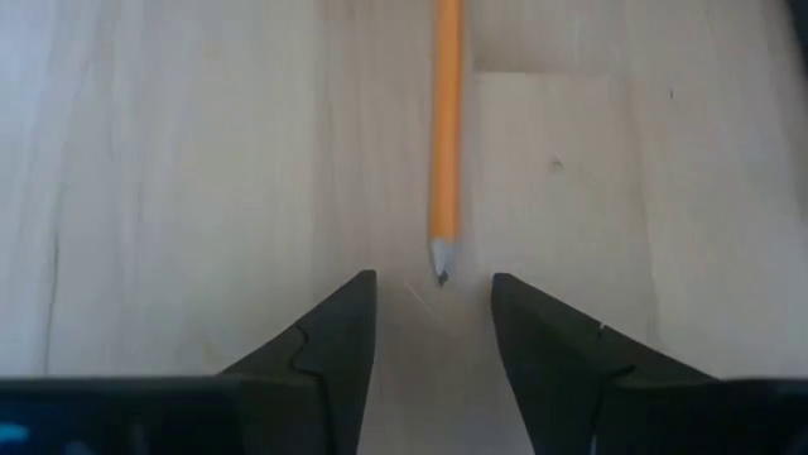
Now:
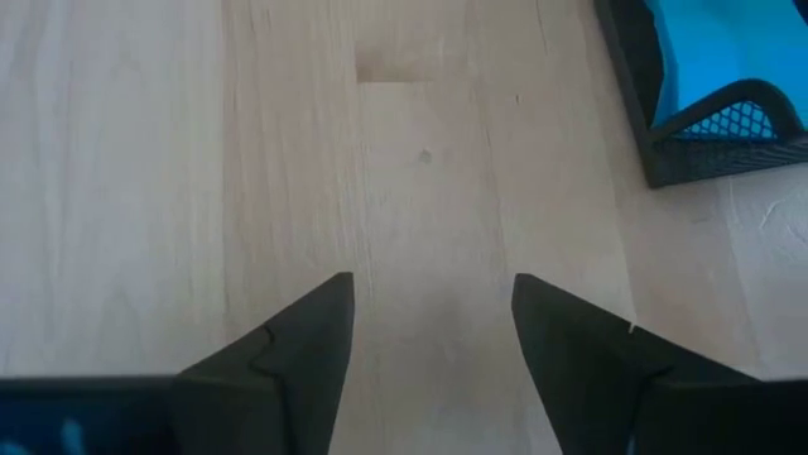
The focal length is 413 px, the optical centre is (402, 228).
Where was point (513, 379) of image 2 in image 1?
hidden
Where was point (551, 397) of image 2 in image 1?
on the gripper
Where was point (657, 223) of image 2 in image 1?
out of view
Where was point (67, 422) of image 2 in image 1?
on the gripper
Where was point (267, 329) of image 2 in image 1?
on the gripper
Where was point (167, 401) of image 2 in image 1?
on the gripper
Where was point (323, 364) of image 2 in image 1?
on the gripper
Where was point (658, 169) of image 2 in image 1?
out of view
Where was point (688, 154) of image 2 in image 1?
out of view
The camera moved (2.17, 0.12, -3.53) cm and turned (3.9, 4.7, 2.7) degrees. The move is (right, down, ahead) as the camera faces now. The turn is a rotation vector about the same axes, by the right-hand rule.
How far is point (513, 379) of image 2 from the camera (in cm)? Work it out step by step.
In image 1: hidden, so can't triangulate
Depth ≈ 13.5 cm
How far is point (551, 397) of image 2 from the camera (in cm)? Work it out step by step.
In image 1: it moves with the camera, so can't triangulate
Depth ≈ 8.8 cm
